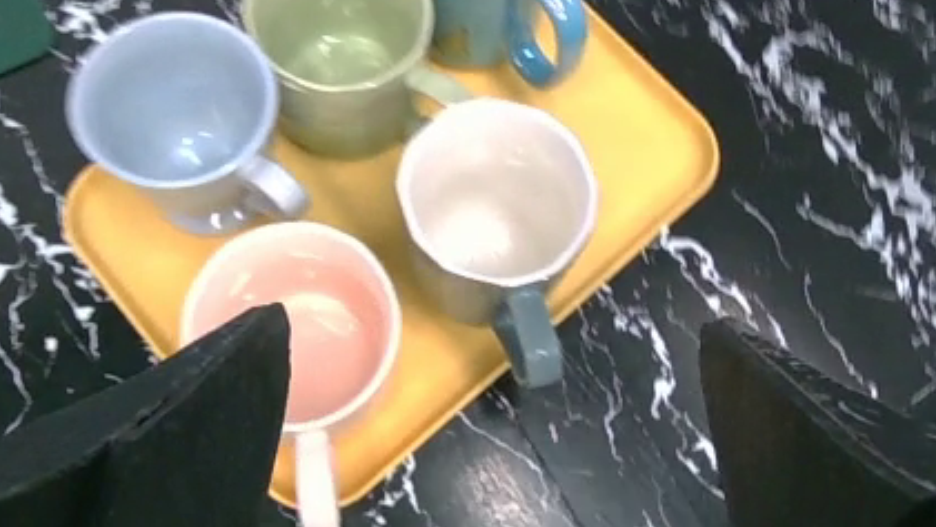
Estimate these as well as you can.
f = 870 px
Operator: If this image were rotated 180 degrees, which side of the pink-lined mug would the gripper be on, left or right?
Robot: left
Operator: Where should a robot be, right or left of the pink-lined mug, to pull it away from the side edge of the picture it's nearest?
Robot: right
